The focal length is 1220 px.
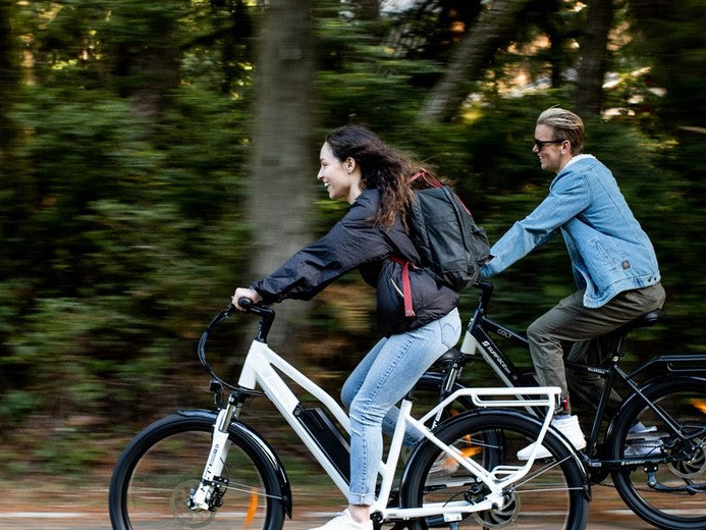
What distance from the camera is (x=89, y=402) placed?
8484 millimetres

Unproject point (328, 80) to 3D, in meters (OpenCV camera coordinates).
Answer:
(-0.18, -1.38, 9.14)

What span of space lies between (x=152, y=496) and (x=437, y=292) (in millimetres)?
1611

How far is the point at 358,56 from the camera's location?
945cm

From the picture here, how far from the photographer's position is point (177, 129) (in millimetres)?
9745

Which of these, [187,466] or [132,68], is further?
[132,68]

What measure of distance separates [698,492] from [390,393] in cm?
222

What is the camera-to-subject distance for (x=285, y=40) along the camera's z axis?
785 cm

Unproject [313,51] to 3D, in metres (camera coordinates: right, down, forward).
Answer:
(-0.26, -1.39, 7.98)

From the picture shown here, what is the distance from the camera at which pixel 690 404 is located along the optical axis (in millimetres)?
6744

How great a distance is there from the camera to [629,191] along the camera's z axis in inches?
337

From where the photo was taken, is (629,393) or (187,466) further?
(629,393)

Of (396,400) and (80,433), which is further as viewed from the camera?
(80,433)

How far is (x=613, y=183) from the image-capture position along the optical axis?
6645 millimetres

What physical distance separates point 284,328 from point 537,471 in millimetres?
2820

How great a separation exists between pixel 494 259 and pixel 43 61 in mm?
7250

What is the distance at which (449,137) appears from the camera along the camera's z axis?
30.2 feet

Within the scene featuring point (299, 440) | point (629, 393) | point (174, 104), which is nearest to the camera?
point (629, 393)

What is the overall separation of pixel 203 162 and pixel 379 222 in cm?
413

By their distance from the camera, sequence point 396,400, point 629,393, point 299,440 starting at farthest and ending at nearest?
point 299,440
point 629,393
point 396,400

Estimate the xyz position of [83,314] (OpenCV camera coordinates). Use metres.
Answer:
(-1.91, 0.35, 8.66)

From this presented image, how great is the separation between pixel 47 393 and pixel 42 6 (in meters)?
5.38

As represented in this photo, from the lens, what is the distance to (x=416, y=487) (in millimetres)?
5549
